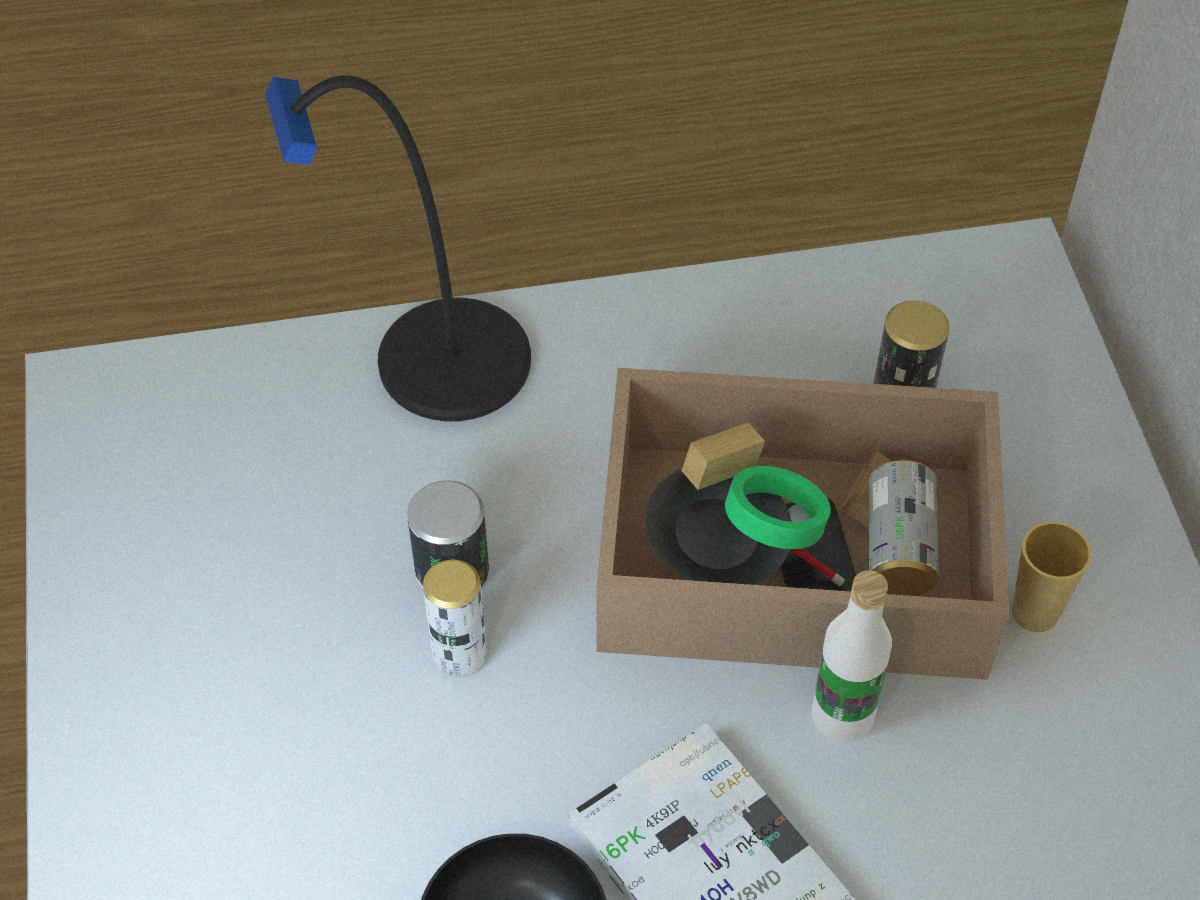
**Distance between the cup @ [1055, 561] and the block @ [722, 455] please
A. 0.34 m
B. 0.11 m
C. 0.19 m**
A

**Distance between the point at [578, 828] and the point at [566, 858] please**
0.04 m

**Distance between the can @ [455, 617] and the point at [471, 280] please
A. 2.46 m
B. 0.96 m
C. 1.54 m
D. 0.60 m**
C

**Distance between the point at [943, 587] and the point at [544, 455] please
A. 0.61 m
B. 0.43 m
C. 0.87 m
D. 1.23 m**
B

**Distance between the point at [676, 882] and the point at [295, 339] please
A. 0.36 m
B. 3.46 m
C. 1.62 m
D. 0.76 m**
D

